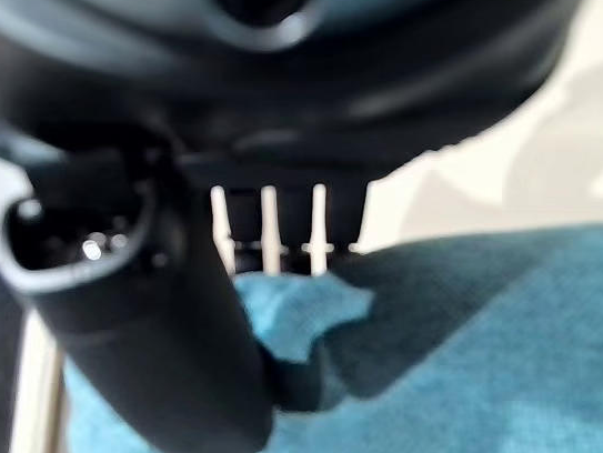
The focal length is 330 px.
camera depth of the point at (428, 315): 3.6 inches
camera depth of the point at (166, 312): 2.2 inches
camera depth of the point at (190, 399): 2.6 inches
camera depth of the point at (377, 311): 3.7 inches
camera depth of the point at (600, 234): 3.6 inches
camera depth of the point at (234, 330): 2.7 inches
